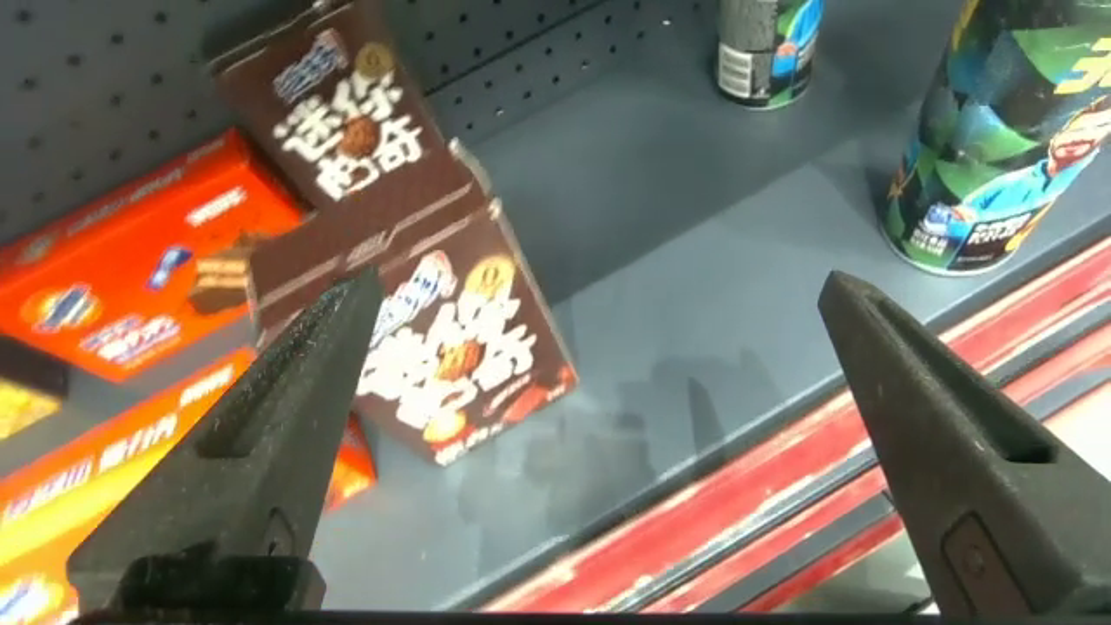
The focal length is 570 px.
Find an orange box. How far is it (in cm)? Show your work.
Location: (125, 278)
Edge pixels: (110, 194), (187, 342)
Size in the image = sqrt((187 - 110)^2 + (342 - 194)^2) = 167 px
Real size ≈ 10.8 cm
Distance = focal length * real size / size in the image = 570 * 10.8 / 167 = 36.9 cm
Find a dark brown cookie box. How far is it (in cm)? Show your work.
Location: (322, 59)
Edge pixels: (259, 144), (405, 72)
Size in the image = sqrt((405 - 259)^2 + (144 - 72)^2) = 163 px
Real size ≈ 9.3 cm
Distance = focal length * real size / size in the image = 570 * 9.3 / 163 = 32.5 cm
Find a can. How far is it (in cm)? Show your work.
Location: (766, 26)
Edge pixels: (719, 54), (813, 54)
Size in the image = 813 - 719 = 94 px
Real size ≈ 5.8 cm
Distance = focal length * real size / size in the image = 570 * 5.8 / 94 = 35.2 cm
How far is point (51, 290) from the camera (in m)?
0.327
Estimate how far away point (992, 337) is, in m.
0.301
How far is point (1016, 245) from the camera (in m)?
0.293
